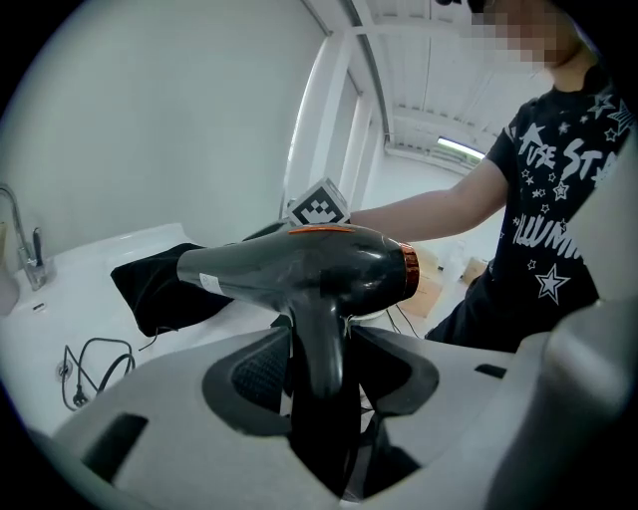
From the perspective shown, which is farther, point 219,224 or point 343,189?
point 343,189

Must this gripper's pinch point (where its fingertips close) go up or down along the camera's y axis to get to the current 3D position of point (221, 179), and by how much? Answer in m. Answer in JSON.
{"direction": "up", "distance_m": 0.434}

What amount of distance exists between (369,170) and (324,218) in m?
2.961

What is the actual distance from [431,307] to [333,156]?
205.1 centimetres

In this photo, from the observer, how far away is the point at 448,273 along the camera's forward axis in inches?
112.93

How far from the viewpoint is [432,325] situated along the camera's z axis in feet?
4.666

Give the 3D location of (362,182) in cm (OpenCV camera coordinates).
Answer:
(83.1, -136.5, 265.6)

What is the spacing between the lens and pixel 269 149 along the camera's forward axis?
2.744ft

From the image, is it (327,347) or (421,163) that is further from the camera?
(421,163)

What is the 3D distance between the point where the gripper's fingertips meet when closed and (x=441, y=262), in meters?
3.986

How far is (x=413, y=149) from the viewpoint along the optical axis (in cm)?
308.5

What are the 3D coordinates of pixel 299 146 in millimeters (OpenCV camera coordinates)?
(-149, -835, 1020)

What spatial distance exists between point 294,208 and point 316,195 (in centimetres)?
3.4

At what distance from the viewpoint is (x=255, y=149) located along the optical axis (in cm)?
74.8

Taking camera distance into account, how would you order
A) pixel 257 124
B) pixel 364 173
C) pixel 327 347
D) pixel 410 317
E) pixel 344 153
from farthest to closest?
pixel 364 173 > pixel 344 153 > pixel 410 317 > pixel 257 124 > pixel 327 347

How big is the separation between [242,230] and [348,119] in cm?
195.2

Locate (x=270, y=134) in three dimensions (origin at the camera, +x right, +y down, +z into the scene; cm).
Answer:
(-30.7, -76.3, 79.0)

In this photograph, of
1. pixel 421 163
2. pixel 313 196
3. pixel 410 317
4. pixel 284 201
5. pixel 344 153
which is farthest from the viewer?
pixel 421 163

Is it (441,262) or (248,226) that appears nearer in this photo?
(248,226)

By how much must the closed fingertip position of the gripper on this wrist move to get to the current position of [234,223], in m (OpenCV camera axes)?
(-0.504, -0.234, 0.704)

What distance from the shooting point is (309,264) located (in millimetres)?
85

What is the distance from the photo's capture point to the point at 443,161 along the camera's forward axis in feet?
8.861

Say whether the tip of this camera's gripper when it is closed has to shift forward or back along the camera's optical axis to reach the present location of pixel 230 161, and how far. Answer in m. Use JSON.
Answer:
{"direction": "forward", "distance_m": 0.538}

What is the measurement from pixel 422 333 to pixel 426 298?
38.0 centimetres

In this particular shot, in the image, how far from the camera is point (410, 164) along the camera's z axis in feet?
10.382

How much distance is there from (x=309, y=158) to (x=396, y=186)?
131.02 inches

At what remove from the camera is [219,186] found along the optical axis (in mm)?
651
